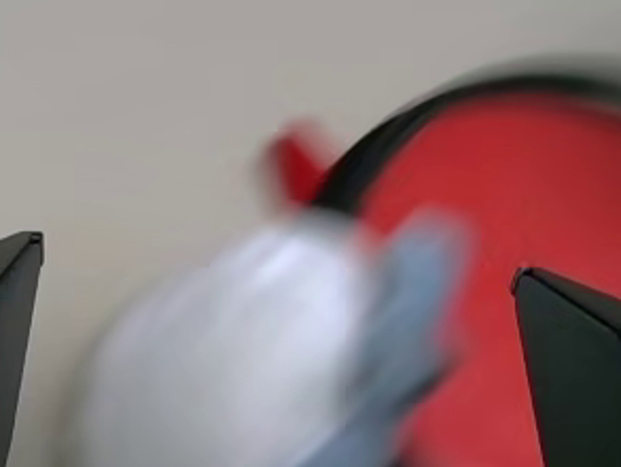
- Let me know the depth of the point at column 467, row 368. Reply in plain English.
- Approximately 9.5 inches.
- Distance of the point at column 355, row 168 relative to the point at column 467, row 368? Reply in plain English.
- Roughly 2.8 inches.
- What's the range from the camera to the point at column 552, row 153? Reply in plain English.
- The point at column 552, row 153 sits about 10.9 inches away.
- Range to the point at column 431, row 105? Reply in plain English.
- 11.0 inches.
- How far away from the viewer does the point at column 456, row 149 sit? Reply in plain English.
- That's 10.7 inches.
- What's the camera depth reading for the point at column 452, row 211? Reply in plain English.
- That's 10.3 inches.
